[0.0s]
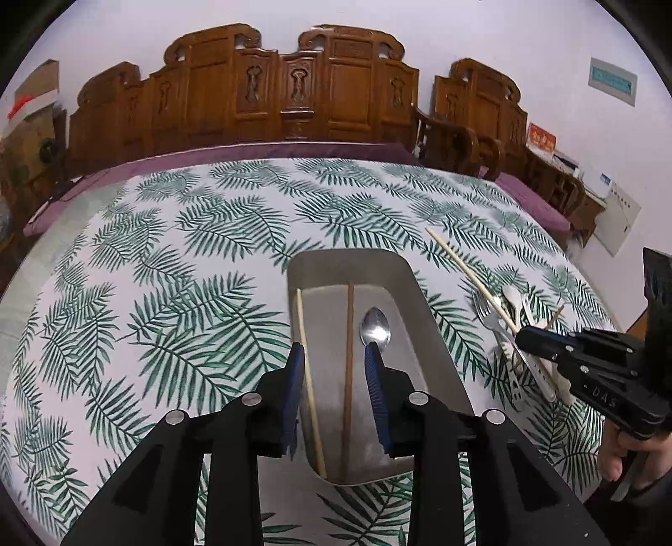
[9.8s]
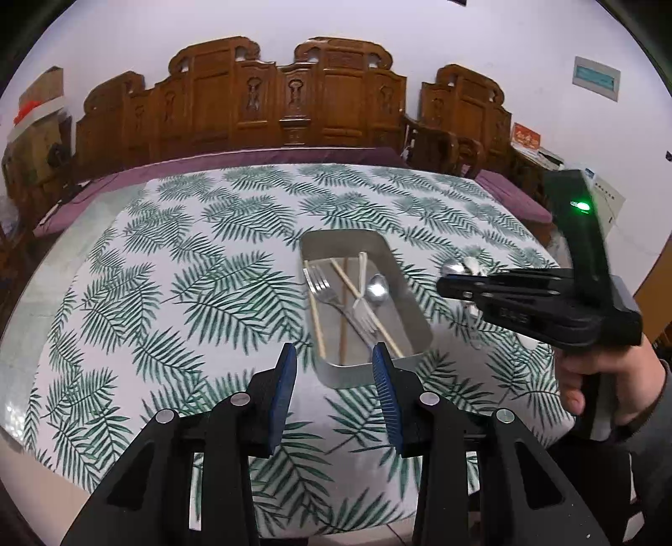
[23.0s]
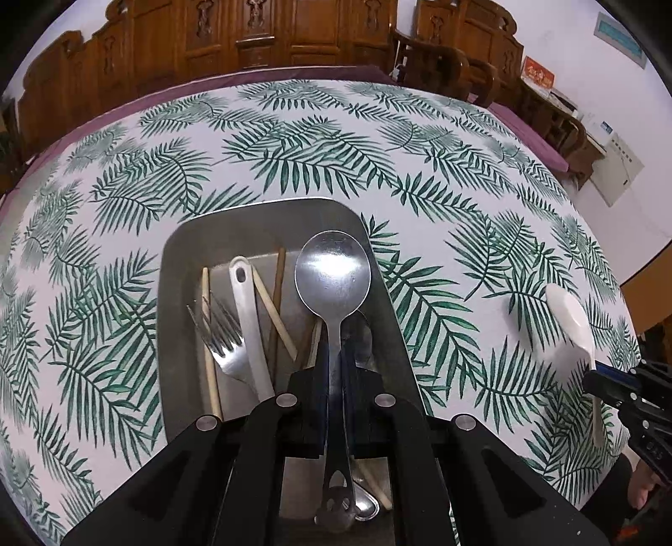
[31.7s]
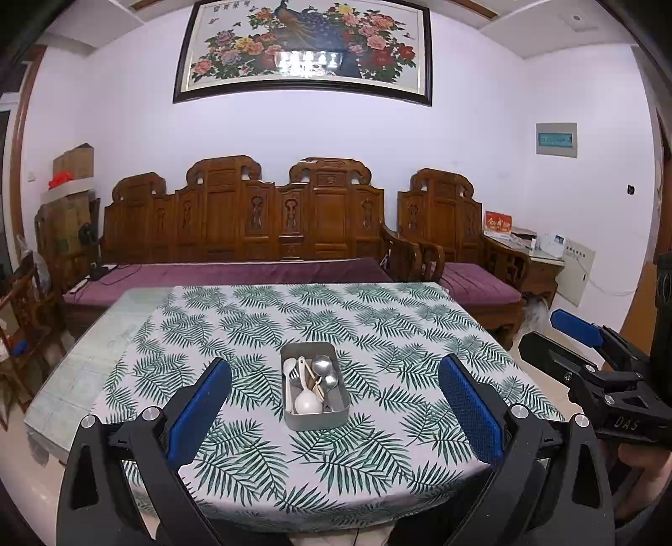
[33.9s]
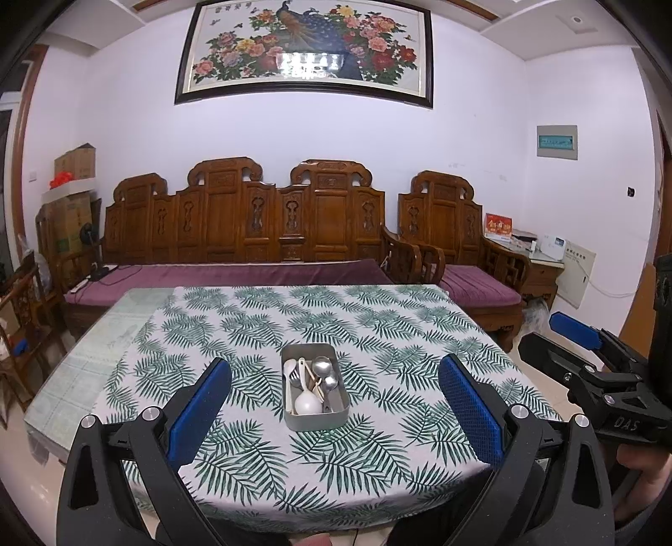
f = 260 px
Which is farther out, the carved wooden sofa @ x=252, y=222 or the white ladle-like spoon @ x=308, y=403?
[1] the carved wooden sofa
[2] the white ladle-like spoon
1
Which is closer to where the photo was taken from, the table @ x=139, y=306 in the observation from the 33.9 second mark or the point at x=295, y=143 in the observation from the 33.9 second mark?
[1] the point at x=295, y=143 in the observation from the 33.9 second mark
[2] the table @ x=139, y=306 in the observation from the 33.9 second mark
2
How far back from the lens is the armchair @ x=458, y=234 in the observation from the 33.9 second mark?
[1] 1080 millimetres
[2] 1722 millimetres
2
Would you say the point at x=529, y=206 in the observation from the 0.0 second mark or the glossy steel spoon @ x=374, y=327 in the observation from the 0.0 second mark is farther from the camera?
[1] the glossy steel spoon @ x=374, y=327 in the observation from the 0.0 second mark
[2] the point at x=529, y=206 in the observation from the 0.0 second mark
2
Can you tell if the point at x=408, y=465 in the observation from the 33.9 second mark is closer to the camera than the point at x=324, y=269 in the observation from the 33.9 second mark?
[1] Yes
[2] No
1
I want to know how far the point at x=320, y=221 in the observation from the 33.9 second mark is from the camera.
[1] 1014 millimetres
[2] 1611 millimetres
2
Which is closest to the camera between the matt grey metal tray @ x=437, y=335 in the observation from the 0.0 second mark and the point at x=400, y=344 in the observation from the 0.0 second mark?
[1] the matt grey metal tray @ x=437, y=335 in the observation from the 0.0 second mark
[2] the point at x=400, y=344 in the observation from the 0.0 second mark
1
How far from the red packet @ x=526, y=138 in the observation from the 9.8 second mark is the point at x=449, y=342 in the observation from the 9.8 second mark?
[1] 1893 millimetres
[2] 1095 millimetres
1
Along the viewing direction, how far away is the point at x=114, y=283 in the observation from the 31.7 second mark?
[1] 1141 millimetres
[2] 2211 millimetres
1
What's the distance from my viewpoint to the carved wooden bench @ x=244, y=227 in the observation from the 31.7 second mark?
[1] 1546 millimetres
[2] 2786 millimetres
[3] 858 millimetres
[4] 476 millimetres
1
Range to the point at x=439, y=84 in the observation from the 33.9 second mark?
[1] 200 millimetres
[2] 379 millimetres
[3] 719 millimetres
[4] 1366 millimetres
4
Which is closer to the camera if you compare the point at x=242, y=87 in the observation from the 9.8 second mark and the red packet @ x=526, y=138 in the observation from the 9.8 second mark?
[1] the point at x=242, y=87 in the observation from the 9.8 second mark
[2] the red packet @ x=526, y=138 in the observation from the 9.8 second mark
1
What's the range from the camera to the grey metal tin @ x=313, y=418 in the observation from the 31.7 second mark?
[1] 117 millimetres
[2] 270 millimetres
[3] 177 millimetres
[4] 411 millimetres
4
